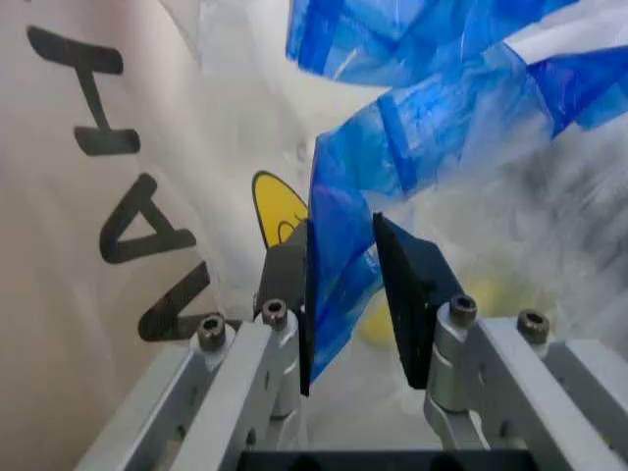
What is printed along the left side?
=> Large black letters
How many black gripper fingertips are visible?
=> There are two black gripper fingertips.
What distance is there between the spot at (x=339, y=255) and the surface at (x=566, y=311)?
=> Close to 6.0 inches.
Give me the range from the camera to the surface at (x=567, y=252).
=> It's about 7.0 inches away.
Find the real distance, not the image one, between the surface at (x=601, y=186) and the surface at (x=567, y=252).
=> I get 1.2 inches.
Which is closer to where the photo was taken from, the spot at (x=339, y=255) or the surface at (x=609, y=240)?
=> That's the spot at (x=339, y=255).
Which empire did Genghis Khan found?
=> The Mongol Empire
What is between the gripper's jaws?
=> Blue translucent plastic
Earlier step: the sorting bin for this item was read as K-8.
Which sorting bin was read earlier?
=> The sorting bin was K-8.
